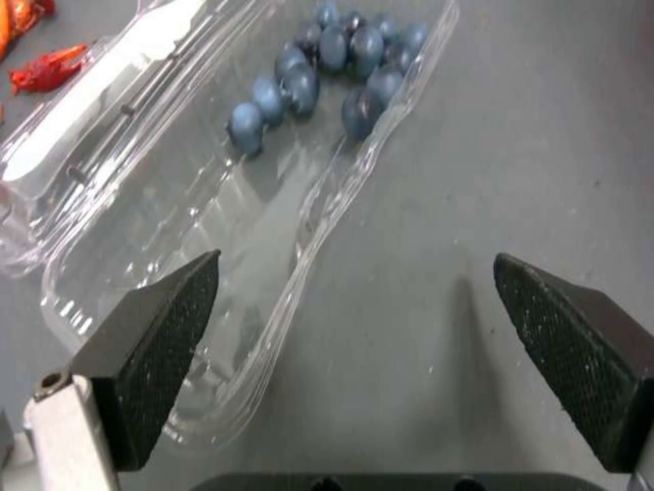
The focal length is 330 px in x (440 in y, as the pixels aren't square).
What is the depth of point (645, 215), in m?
0.144
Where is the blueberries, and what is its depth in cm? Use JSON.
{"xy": [328, 61], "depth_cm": 19.0}
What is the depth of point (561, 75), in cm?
18.9
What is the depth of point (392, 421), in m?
0.118
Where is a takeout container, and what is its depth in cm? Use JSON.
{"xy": [225, 205], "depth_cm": 16.8}
